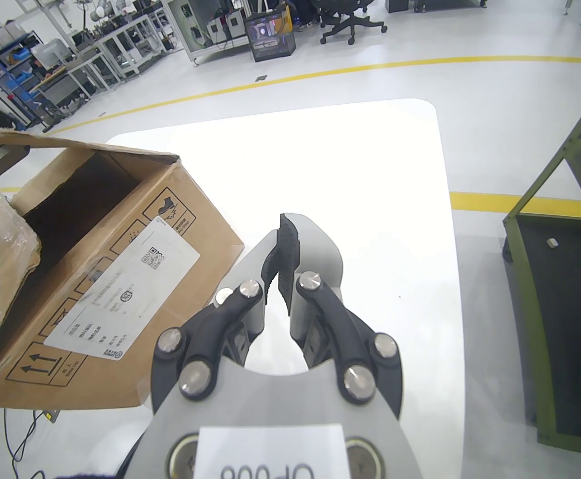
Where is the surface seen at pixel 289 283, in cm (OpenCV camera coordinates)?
(0.3, 2.7, 11.0)

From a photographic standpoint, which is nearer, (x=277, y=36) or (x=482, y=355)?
(x=482, y=355)

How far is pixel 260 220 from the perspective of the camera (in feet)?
1.16

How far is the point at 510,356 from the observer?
601 mm

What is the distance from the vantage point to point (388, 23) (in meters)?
2.23

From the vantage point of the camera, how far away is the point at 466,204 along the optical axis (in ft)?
2.96

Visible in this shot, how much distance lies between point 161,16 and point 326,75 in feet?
15.36

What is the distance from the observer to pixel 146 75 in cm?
363.7

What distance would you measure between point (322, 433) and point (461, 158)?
4.579ft

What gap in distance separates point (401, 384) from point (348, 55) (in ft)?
8.74

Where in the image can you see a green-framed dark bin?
(544, 281)

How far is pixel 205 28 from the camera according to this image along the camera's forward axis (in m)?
2.76

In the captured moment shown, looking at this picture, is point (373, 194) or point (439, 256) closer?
point (439, 256)

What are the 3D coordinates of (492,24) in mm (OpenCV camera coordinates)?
(2014, -1971, 1757)

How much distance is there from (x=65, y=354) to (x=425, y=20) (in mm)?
3492

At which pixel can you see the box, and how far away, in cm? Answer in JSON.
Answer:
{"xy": [112, 281], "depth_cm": 19.0}

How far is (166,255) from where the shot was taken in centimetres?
23.3

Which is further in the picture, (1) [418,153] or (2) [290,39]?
(2) [290,39]

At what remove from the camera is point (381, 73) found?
1.69 m
